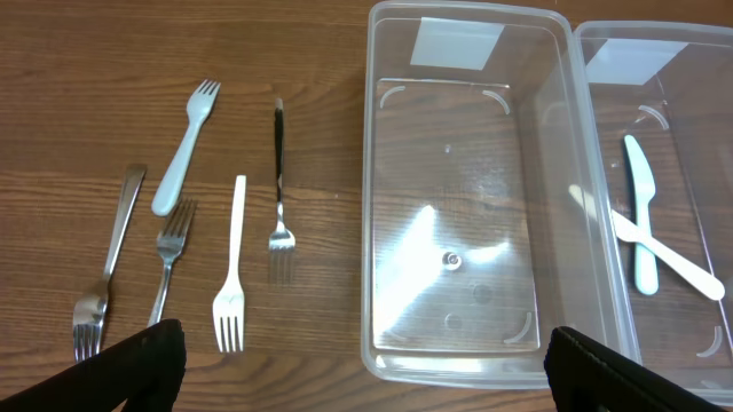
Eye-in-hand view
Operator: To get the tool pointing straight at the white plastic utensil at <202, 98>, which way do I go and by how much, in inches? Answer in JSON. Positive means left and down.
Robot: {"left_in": 7.0, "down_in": -0.1}
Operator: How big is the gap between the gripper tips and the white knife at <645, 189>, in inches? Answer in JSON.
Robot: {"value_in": 16.4}
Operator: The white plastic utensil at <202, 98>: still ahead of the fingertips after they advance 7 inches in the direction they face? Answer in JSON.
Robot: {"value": true}
